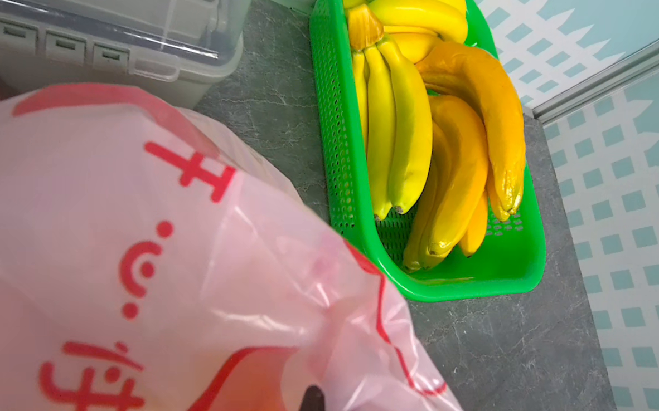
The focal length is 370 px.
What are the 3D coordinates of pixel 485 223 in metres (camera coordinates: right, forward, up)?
(0.180, 0.434, -0.019)

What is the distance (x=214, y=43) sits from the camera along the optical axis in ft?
0.737

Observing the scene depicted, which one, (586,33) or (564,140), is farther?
(564,140)

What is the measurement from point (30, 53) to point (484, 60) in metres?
0.375

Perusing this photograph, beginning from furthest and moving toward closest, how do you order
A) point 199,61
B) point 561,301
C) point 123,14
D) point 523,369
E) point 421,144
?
point 561,301 → point 523,369 → point 421,144 → point 199,61 → point 123,14

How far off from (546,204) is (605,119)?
8.29 inches

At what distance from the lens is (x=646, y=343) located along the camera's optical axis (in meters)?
0.628

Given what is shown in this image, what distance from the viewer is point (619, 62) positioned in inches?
27.00

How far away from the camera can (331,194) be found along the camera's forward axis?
369 millimetres

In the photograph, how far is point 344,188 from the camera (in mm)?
328

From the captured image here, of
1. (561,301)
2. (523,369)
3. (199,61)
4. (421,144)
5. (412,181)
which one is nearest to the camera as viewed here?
(199,61)

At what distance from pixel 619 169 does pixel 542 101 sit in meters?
0.192

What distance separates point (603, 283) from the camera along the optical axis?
691 millimetres

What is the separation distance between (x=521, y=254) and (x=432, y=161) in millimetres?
141

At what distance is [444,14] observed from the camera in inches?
16.65

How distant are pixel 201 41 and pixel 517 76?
2.155ft

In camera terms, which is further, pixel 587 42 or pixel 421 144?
pixel 587 42

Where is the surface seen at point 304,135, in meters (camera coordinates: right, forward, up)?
(-0.027, 0.402, 0.070)

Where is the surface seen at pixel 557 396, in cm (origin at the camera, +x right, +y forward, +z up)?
(32.1, 52.5, -25.2)

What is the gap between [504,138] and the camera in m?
0.370

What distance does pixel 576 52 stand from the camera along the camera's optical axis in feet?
2.154

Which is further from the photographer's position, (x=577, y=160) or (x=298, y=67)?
(x=577, y=160)

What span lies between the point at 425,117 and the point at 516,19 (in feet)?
1.062
